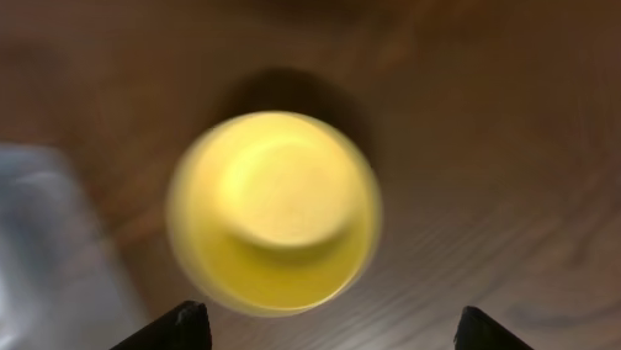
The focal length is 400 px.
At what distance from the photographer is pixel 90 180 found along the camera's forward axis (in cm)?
30.5

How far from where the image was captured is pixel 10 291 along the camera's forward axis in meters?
0.321

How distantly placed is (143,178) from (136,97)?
0.058 meters

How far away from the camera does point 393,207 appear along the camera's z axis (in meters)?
0.271

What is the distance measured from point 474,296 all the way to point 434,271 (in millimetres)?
32

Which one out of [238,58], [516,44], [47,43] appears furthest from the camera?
[47,43]

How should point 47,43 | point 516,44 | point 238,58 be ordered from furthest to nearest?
point 47,43
point 238,58
point 516,44

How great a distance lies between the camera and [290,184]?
0.917 feet

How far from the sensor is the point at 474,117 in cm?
25.9

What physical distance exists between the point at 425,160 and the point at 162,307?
22.2 centimetres

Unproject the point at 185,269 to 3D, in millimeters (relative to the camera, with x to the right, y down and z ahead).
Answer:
(-92, 70, 298)

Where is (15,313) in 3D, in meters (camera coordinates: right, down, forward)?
(-0.234, 0.110, 0.321)

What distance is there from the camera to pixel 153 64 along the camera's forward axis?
0.292 meters

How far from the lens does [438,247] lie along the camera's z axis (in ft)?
0.877

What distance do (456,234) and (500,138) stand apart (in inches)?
2.75

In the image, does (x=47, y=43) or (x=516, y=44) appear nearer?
(x=516, y=44)

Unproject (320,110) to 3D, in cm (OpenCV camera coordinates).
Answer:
(0.8, -4.4, 27.5)

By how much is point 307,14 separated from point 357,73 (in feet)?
0.172

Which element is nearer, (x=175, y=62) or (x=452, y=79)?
(x=452, y=79)

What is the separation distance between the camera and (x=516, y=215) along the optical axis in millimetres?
258

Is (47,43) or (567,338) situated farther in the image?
(47,43)

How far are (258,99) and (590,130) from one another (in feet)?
0.721

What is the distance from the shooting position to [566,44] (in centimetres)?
24.8
